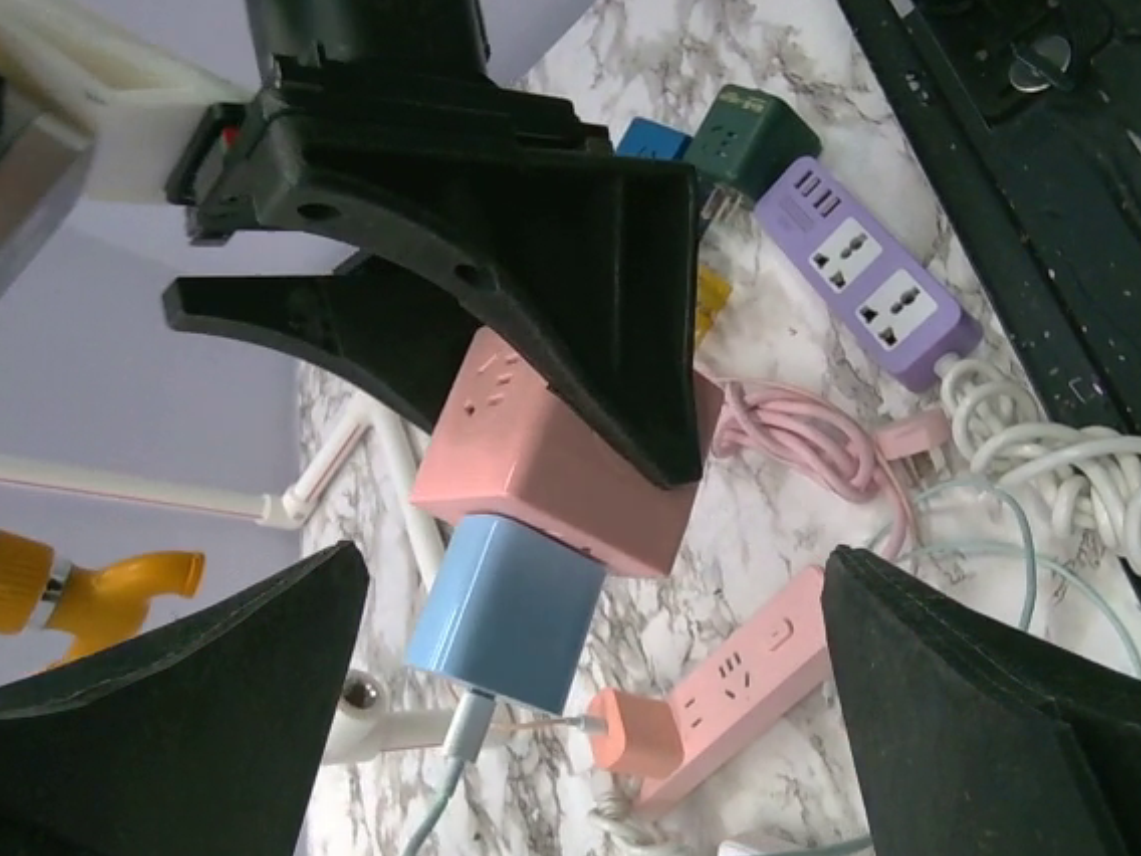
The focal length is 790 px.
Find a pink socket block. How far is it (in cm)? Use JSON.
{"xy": [511, 453], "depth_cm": 19.1}
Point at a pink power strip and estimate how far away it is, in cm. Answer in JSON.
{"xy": [774, 662], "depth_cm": 40.5}
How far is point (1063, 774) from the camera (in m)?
0.069
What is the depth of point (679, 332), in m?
0.205
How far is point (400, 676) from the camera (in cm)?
68.3
